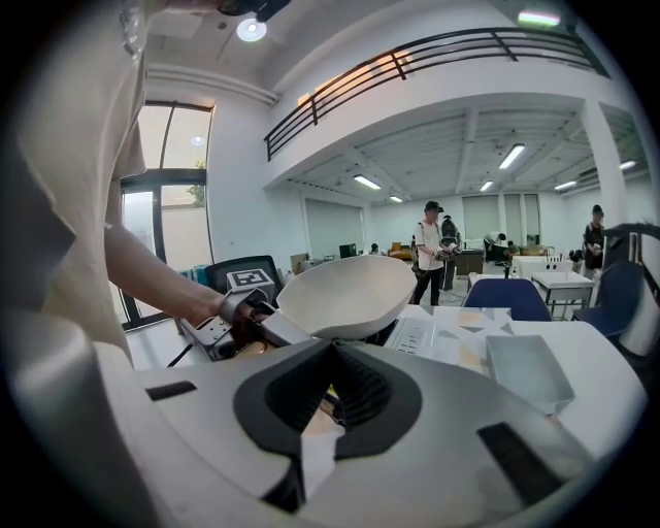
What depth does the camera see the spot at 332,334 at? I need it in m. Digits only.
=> 0.22
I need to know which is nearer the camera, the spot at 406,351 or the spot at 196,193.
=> spot at 406,351
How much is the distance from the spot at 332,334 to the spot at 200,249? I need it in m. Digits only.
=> 3.49
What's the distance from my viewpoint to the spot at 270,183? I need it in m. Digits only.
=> 3.05
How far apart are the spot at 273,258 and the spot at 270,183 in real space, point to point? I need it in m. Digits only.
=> 1.68
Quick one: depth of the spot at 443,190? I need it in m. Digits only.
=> 4.52
